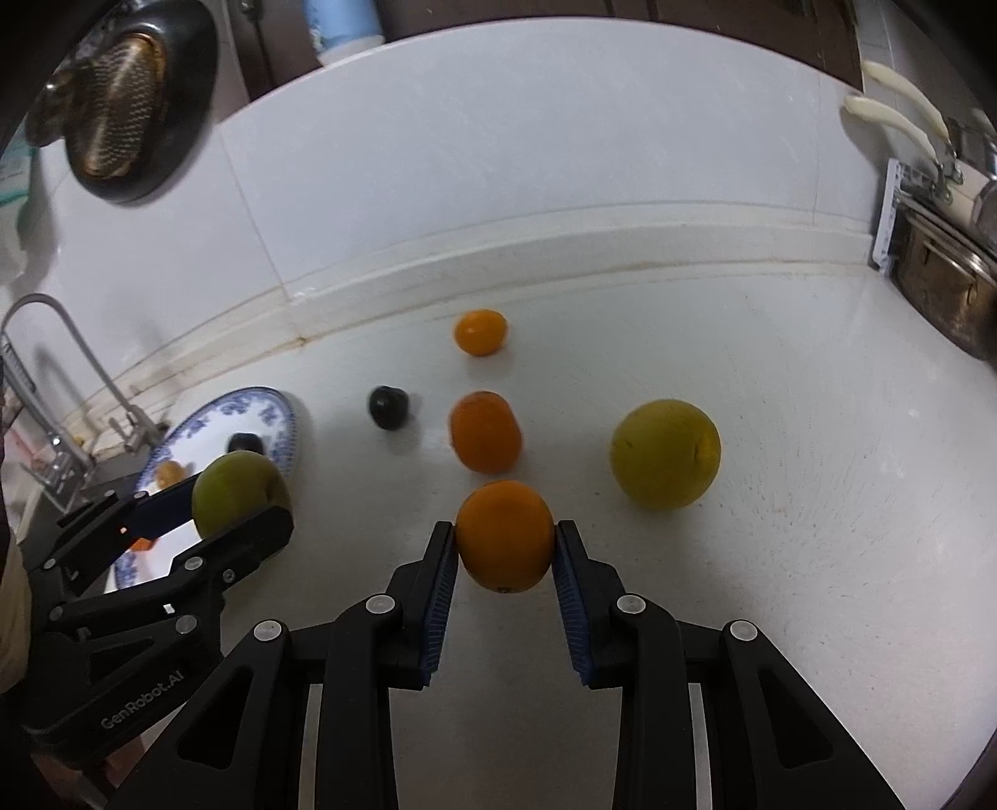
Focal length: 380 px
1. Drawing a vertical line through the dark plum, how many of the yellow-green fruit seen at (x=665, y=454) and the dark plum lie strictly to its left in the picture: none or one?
none
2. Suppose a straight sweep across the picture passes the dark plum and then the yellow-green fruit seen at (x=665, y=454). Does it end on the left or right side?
right
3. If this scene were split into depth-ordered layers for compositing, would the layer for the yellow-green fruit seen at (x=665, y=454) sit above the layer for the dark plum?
yes
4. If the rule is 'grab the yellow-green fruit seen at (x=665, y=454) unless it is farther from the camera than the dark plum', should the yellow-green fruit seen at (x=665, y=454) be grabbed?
yes
